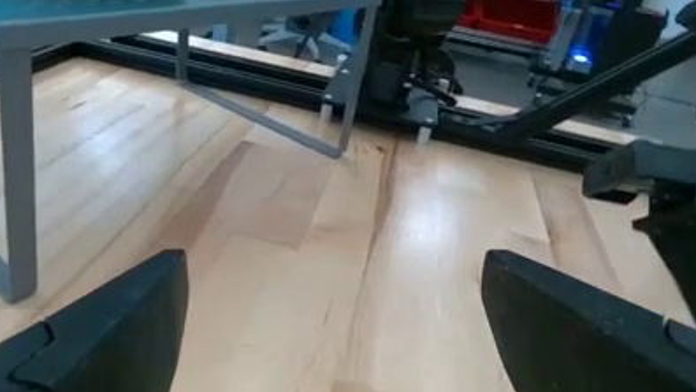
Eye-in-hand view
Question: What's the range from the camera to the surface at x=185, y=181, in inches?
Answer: Approx. 17.5 inches

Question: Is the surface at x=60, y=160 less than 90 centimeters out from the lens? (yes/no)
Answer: Yes

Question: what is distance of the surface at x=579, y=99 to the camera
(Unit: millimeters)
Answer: Approx. 593 millimeters

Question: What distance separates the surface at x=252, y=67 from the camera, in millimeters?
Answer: Approx. 675 millimeters

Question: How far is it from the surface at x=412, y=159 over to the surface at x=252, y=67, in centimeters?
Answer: Approx. 23.8 centimeters

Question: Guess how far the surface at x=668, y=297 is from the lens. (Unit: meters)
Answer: Approx. 0.444 meters

